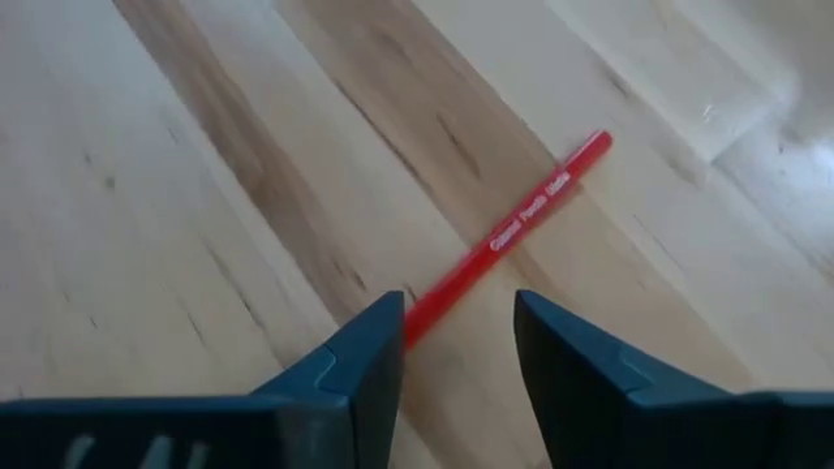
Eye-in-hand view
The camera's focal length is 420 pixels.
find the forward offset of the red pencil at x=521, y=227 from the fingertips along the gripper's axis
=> roughly 0.027 metres
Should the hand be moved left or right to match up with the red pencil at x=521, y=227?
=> right
